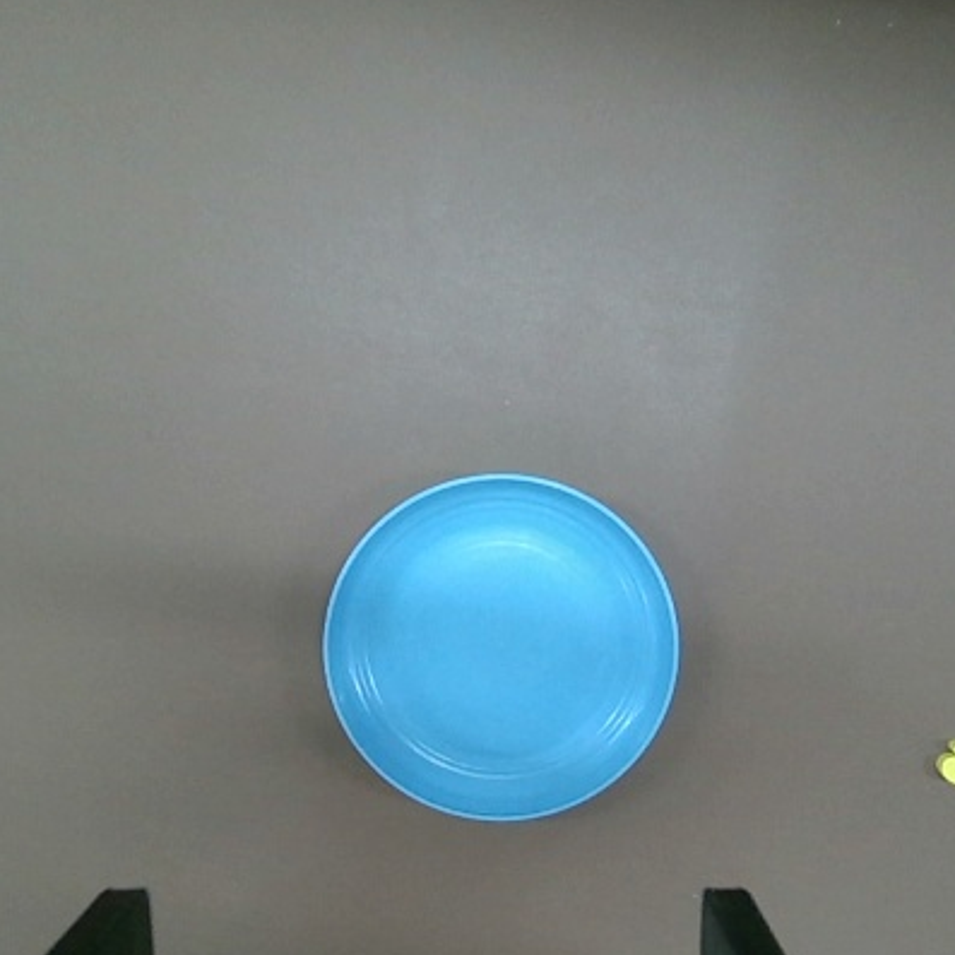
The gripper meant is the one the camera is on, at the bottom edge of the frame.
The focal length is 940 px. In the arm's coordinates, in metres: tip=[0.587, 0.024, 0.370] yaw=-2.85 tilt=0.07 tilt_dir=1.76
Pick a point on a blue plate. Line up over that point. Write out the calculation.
Blue plate: at (499, 617)
Where the gripper would land: (475, 563)
Offset right in the image: about 0.012 m
Offset up in the image: about -0.032 m
Image right, in the arm's axes = (cos(yaw), sin(yaw)) = (cos(-2.85), sin(-2.85)) = (-0.958, -0.287)
Image up, in the arm's axes = (-sin(yaw), cos(yaw)) = (0.287, -0.958)
Move = offset right * image right + offset up * image up = 0.012 * (-0.958, -0.287) + (-0.032) * (0.287, -0.958) = (-0.021, 0.027) m
Goal = tip + move = (0.587, 0.024) + (-0.021, 0.027) = (0.566, 0.051) m
Distance to move = sqrt((-0.021)^2 + 0.027^2) = 0.034 m
Already lined up (within 0.02 m)? 0.034 >= 0.02, so no
